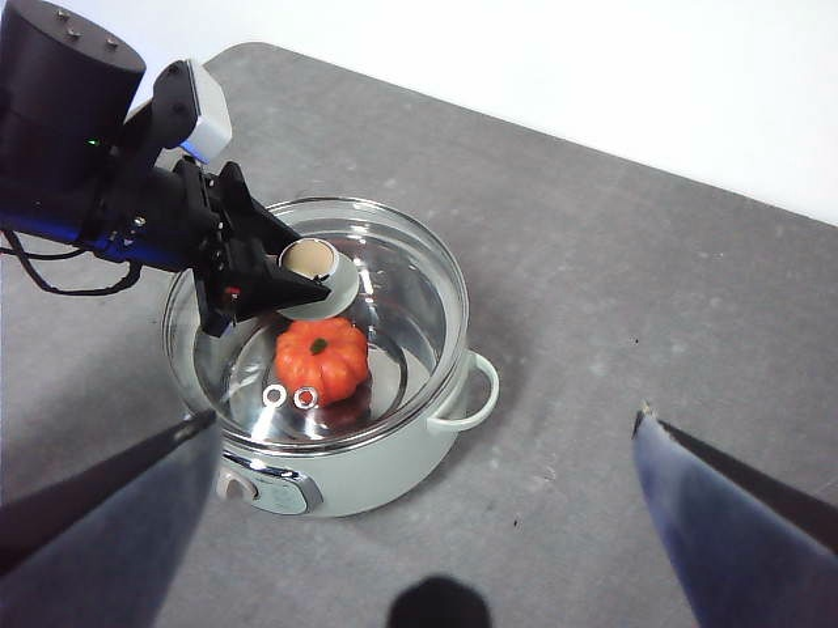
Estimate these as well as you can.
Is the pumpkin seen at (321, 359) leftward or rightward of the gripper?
left
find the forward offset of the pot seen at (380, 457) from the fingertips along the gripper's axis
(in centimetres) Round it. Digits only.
25
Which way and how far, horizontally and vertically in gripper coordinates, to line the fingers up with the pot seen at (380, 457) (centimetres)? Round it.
left 3, then down 18
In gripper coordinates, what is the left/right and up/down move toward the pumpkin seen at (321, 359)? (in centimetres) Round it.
left 9, then down 14
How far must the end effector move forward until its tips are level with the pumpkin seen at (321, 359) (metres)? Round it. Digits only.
0.32
